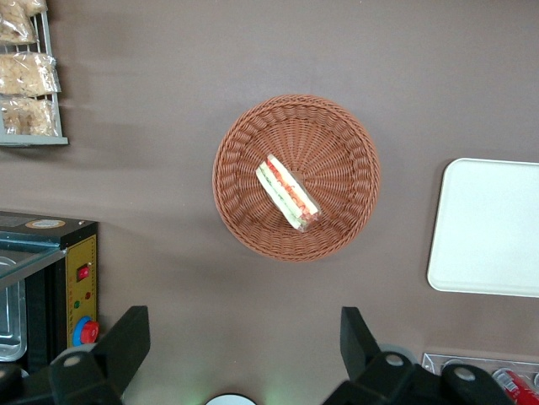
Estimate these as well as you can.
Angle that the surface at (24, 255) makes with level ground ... 89°
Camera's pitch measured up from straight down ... 10°
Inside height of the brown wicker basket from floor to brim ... 1.7 inches
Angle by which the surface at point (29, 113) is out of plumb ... 85°
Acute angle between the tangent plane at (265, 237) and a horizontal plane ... 50°
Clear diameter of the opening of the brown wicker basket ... 10.8 inches
